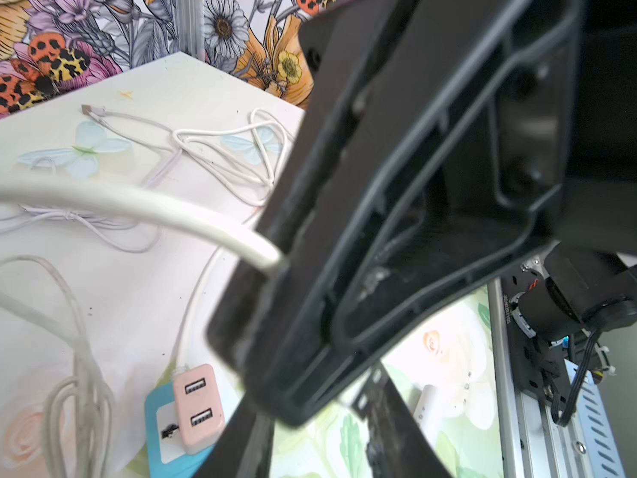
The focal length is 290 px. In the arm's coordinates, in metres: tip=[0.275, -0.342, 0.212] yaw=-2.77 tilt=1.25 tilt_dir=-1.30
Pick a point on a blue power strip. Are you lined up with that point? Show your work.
Blue power strip: at (162, 458)
Going straight down, the gripper lands at: (255, 457)
Gap right in the picture: about -0.066 m
Gap up in the picture: about -0.005 m
Picture right, in the arm's axes = (cos(yaw), sin(yaw)) = (cos(-2.77), sin(-2.77)) = (-0.932, -0.363)
Picture up, in the arm's axes = (-sin(yaw), cos(yaw)) = (0.363, -0.932)
Move = gap right * picture right + gap up * picture up = -0.066 * (-0.932, -0.363) + (-0.005) * (0.363, -0.932) = (0.060, 0.029) m
New position = tip + move = (0.275, -0.342) + (0.060, 0.029) = (0.335, -0.313) m
Distance to move = sqrt(0.060^2 + 0.029^2) = 0.067 m
Lined up (within 0.02 m)? 0.067 >= 0.02, so no
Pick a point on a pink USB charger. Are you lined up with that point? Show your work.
Pink USB charger: at (200, 411)
Going straight down, the gripper lands at: (255, 457)
Gap right in the picture: about -0.045 m
Gap up in the picture: about 0.013 m
Picture right, in the arm's axes = (cos(yaw), sin(yaw)) = (cos(-2.77), sin(-2.77)) = (-0.932, -0.363)
Picture up, in the arm's axes = (-sin(yaw), cos(yaw)) = (0.363, -0.932)
Move = gap right * picture right + gap up * picture up = -0.045 * (-0.932, -0.363) + 0.013 * (0.363, -0.932) = (0.047, 0.004) m
New position = tip + move = (0.275, -0.342) + (0.047, 0.004) = (0.322, -0.338) m
Distance to move = sqrt(0.047^2 + 0.004^2) = 0.047 m
Lined up (within 0.02 m)? 0.047 >= 0.02, so no
